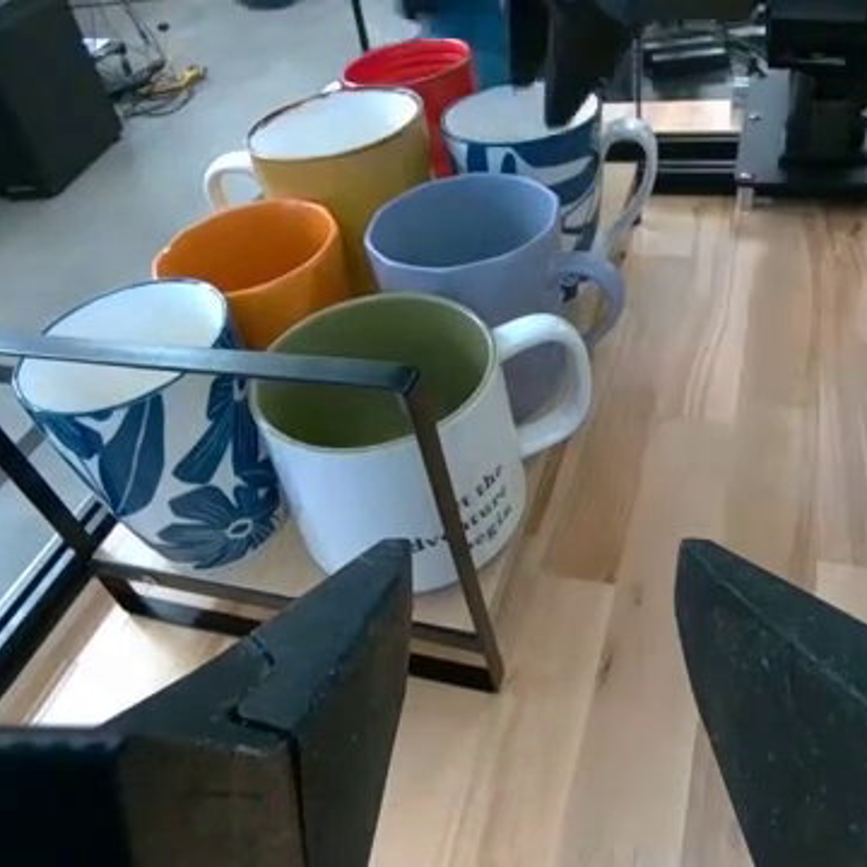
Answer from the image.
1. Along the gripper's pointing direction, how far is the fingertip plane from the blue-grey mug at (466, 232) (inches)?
11.7 inches
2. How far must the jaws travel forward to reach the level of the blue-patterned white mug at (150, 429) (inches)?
6.6 inches
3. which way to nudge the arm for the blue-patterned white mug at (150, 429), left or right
left
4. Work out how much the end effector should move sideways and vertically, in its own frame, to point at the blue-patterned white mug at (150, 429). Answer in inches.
5.2 inches to the left, then 1.4 inches down
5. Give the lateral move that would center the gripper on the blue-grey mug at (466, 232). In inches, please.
0.8 inches to the left
